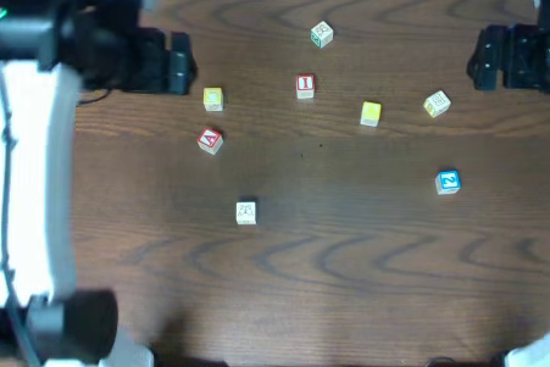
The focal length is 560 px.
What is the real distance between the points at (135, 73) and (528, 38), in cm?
41.1
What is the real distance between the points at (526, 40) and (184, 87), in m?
0.363
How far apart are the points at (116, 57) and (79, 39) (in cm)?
10.1
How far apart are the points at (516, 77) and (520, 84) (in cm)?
0.9
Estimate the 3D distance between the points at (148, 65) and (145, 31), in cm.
3.6
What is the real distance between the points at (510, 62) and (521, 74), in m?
0.017
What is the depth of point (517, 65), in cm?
57.6
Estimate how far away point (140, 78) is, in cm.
58.6
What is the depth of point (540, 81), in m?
0.580
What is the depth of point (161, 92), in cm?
59.8
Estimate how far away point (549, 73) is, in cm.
55.7
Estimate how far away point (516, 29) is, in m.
0.574
